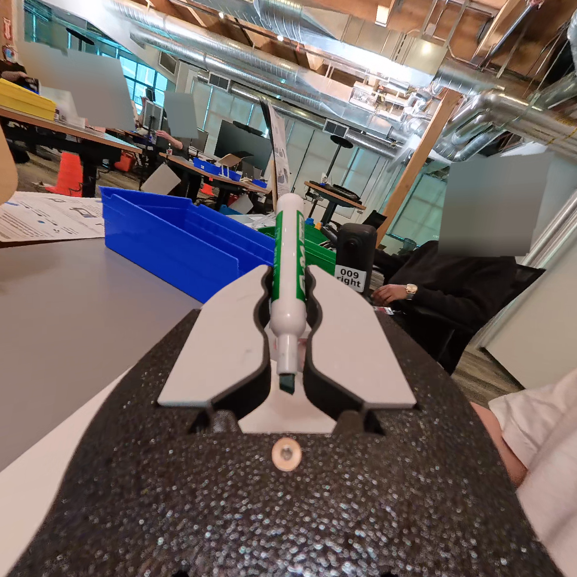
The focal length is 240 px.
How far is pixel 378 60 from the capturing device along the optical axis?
284.4 cm

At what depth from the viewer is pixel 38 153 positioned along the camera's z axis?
11.842ft

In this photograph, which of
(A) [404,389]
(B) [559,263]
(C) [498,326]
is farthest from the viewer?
(C) [498,326]

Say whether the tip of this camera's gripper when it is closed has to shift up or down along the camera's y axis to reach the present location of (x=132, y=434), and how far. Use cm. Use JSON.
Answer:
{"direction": "down", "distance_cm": 4.4}

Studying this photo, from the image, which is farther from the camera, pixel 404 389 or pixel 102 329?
pixel 102 329

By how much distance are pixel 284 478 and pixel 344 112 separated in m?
6.146

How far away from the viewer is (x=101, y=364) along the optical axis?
23.5cm

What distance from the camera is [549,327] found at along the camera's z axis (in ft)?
8.669

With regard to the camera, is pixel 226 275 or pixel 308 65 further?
pixel 308 65

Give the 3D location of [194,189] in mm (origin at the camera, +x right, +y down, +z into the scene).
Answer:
(-1347, -1421, 3473)

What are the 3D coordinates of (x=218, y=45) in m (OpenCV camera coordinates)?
(-1.309, -4.508, 4.497)

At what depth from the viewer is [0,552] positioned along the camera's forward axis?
12.3 cm

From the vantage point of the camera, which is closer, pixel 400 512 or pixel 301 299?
pixel 400 512

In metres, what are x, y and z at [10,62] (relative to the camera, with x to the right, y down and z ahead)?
(-3.705, -3.001, 3.221)

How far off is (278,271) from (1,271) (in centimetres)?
38.3

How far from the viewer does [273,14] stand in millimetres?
2859

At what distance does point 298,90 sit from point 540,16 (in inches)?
136.12

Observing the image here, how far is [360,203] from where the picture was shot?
2777 millimetres

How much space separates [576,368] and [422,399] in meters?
0.450

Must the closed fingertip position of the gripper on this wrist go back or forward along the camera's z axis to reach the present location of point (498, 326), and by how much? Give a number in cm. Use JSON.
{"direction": "forward", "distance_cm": 312.7}

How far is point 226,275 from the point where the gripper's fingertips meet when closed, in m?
0.228

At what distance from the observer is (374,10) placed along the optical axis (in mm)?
3108

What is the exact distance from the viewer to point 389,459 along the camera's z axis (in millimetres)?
48

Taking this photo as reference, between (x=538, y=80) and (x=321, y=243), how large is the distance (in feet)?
12.184

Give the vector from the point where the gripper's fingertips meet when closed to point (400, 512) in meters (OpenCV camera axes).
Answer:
(0.020, 0.049, -0.101)

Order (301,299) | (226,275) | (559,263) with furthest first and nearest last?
(559,263) > (226,275) > (301,299)

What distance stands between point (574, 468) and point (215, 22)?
22.305 ft
